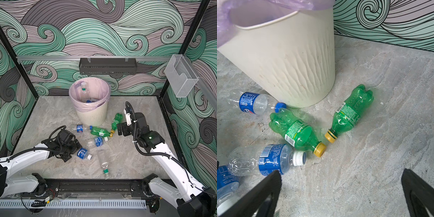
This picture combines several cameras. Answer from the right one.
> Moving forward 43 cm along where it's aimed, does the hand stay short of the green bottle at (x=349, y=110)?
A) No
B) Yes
A) No
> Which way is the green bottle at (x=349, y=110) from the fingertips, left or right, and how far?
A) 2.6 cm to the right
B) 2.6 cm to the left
A) 2.6 cm to the right
